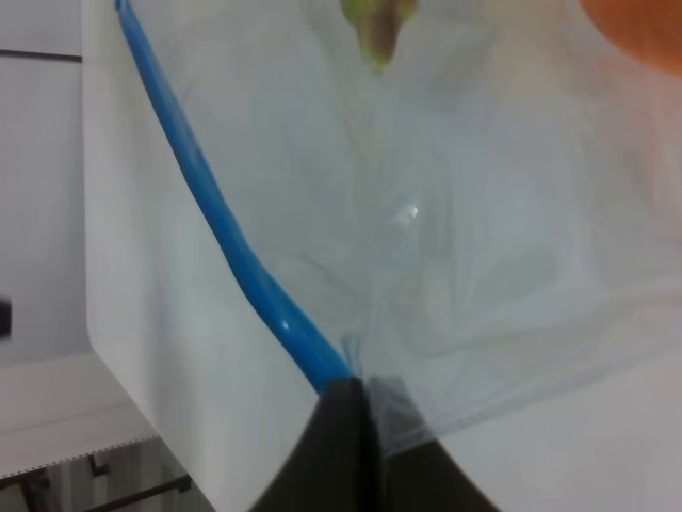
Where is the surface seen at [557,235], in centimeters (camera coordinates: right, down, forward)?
(8.5, -1.0, 25.0)

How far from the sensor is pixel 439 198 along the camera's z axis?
29.6 cm

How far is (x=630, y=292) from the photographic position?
0.232 m

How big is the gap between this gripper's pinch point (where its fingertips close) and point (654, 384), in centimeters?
14.8

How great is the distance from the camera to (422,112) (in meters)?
0.301

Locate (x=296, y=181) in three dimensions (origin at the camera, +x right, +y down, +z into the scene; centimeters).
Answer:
(-2.5, -4.8, 39.0)

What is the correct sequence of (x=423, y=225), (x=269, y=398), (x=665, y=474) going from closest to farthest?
(x=665, y=474) → (x=423, y=225) → (x=269, y=398)

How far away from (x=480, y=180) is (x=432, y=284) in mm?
57

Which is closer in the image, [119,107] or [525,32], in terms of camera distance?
[525,32]

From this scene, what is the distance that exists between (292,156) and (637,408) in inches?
9.48

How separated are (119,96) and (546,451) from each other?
1.724 ft

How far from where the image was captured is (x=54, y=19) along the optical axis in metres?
0.698

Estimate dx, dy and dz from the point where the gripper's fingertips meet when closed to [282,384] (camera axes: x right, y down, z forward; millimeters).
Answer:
(-42, 53, 314)

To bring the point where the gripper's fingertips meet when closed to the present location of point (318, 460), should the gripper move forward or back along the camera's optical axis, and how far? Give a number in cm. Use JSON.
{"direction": "back", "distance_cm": 3.2}

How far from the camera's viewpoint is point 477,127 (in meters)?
0.275

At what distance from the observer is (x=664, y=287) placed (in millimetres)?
222

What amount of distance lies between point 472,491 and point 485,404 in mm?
214

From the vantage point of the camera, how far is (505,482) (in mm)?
284

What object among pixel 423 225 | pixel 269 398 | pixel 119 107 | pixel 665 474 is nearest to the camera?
pixel 665 474

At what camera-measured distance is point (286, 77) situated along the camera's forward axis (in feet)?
1.279

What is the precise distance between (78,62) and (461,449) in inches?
24.61

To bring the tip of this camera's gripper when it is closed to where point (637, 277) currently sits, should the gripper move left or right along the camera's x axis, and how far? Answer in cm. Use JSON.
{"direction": "right", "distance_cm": 10.1}

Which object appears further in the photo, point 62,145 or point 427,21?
point 62,145

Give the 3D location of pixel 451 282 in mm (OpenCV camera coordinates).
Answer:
(52, 10, 296)

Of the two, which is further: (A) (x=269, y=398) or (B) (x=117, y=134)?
(B) (x=117, y=134)

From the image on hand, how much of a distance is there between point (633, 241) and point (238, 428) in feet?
1.159

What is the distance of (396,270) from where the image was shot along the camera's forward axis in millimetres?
325
